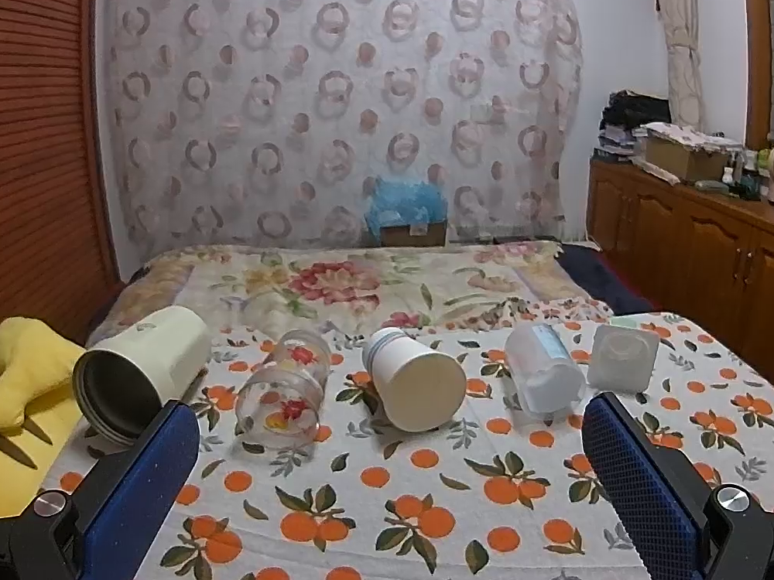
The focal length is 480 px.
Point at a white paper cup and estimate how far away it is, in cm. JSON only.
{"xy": [412, 376], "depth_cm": 35.4}
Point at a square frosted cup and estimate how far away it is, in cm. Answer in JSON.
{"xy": [621, 356], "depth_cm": 40.1}
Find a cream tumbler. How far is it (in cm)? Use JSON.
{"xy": [142, 372], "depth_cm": 31.0}
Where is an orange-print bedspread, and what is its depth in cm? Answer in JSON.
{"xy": [393, 554], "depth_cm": 25.6}
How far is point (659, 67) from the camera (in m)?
2.163
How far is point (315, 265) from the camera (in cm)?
148.3
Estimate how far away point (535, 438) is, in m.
0.355
